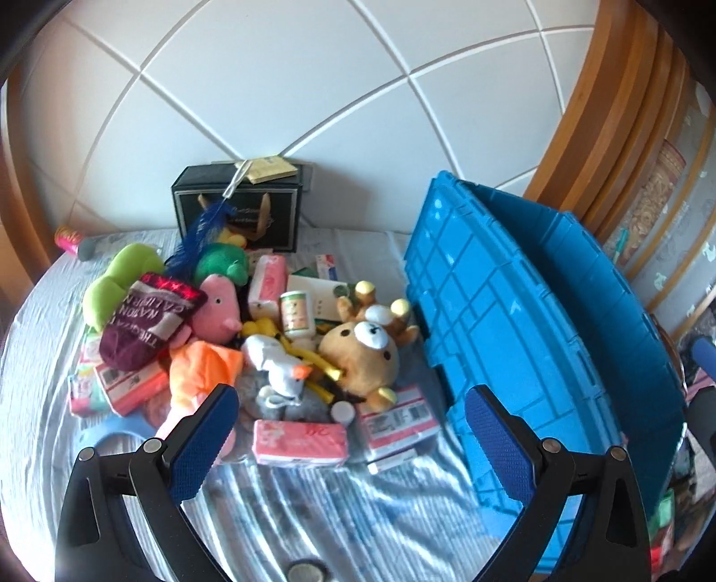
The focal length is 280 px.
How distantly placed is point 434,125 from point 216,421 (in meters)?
0.731

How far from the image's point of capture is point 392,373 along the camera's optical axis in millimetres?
388

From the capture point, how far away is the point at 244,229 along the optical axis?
1.829 ft

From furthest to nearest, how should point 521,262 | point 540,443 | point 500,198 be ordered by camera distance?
point 500,198
point 521,262
point 540,443

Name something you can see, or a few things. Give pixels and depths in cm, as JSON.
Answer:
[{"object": "orange beak", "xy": [301, 371], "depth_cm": 34.0}, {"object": "pink tissue pack", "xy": [300, 440], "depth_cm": 29.6}, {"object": "pink-and-white barcoded box", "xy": [398, 416], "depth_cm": 37.4}, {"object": "white panelled wall", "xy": [313, 90], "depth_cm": 47.0}, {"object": "striped grey bedcover", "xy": [313, 506], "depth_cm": 30.3}, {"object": "black gift box", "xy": [241, 208], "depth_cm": 51.6}]

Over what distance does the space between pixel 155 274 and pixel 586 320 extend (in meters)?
0.891

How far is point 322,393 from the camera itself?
1.201 feet

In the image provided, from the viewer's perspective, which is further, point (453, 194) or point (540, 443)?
point (453, 194)

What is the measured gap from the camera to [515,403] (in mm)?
250

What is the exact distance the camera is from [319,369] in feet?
1.243

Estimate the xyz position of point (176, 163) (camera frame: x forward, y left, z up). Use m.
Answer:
(0.495, 0.420, 0.318)

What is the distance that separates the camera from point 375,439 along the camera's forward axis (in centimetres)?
34.7

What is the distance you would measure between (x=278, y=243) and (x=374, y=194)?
0.290m

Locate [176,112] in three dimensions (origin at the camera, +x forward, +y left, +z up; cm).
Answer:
(39.9, 38.5, 39.9)

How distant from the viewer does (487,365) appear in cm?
29.8

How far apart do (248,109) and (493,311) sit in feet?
1.980

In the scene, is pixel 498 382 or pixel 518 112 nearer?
pixel 498 382

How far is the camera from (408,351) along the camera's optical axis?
0.472m
